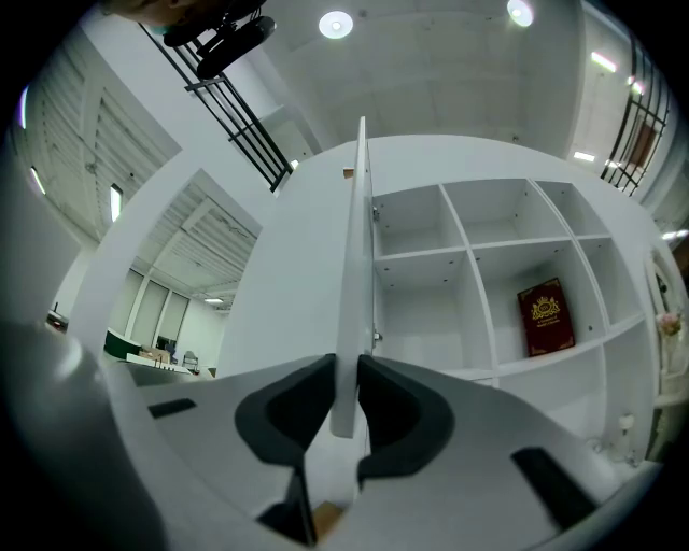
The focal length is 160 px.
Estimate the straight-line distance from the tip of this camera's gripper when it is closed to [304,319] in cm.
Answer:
73.9

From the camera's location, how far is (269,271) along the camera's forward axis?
1097 mm

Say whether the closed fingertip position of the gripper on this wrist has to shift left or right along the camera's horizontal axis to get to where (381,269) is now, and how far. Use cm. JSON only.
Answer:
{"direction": "right", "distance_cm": 12.1}

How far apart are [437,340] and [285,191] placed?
2.049 meters

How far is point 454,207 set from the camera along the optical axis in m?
0.605

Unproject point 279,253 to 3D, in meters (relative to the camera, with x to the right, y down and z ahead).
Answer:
(-0.503, -0.160, 1.158)

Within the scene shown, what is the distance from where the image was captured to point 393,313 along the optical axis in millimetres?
619

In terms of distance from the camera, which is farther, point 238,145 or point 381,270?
point 238,145

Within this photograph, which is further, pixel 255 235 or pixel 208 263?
pixel 208 263

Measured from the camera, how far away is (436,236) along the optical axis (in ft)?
2.267

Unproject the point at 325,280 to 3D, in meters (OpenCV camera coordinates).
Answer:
(-0.112, 0.030, 0.860)

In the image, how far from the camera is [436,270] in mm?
498

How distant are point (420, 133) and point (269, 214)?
4.363 m

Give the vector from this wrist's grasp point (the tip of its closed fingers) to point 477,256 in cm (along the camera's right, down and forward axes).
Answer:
(39.6, -10.7, 30.0)

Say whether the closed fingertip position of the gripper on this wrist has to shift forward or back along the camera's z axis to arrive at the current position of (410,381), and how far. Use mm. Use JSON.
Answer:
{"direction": "back", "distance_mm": 44}

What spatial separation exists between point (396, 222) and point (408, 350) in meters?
0.555

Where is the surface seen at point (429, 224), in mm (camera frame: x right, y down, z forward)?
(391, -240, 706)

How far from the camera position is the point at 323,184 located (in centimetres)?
143.3

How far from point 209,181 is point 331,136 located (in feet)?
12.635

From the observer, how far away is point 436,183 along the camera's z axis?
1.804ft

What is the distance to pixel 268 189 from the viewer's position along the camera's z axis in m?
1.618

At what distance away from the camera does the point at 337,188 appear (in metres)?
1.290

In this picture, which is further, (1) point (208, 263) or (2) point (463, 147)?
(1) point (208, 263)

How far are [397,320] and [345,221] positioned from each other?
714 millimetres

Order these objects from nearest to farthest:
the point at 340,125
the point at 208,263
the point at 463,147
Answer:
the point at 463,147 < the point at 208,263 < the point at 340,125

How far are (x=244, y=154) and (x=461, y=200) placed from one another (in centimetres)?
233.2

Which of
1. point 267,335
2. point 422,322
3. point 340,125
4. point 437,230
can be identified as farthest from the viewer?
point 340,125
